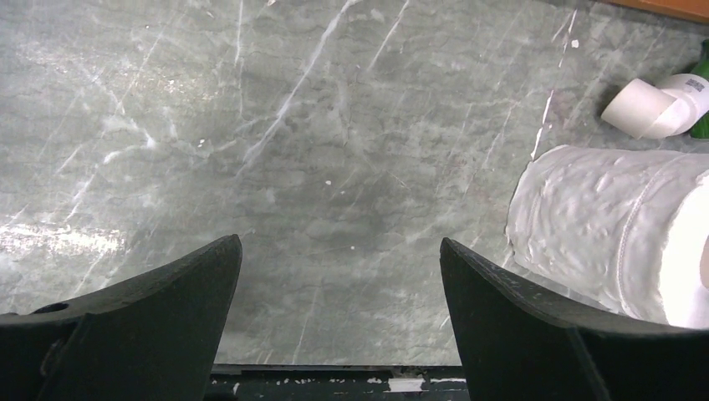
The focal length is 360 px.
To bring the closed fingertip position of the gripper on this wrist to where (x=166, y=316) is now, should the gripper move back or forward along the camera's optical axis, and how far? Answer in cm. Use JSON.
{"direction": "back", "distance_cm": 6.1}

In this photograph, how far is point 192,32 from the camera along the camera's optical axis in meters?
0.17

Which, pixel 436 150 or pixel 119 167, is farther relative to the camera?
pixel 436 150

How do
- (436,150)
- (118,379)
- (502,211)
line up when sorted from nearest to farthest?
1. (118,379)
2. (436,150)
3. (502,211)

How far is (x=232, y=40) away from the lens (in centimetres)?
18.0

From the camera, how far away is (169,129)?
17.7 centimetres

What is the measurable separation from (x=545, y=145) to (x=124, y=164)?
0.27 metres

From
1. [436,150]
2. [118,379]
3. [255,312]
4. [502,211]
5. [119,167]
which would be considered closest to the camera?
[118,379]

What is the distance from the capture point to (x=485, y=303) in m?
0.10

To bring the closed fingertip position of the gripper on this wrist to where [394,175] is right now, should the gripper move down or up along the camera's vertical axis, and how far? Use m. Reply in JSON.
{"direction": "up", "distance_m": 0.034}

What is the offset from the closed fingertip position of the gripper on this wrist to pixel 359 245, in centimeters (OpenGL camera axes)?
(1.0, -0.9, -7.8)

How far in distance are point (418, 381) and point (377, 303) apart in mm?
76

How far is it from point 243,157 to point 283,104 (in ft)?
0.12

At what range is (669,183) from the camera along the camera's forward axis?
0.18 metres

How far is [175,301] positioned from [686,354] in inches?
3.95

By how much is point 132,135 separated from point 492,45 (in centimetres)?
21.8

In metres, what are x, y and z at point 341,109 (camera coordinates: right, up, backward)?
(-0.007, 0.054, -0.206)

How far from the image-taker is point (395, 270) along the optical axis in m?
0.24

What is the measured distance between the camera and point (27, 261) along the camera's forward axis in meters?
0.17

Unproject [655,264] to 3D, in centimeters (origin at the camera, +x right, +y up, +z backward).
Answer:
(15.0, -3.1, -17.7)

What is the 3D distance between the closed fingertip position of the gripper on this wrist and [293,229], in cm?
6.7

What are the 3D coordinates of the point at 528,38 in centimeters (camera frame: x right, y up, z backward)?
(11.9, 11.2, -24.3)

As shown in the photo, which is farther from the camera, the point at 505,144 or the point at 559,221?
the point at 505,144

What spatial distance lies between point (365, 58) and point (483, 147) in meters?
0.10

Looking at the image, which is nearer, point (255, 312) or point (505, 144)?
point (255, 312)

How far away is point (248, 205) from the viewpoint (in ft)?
0.65

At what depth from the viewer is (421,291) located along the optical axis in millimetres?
252
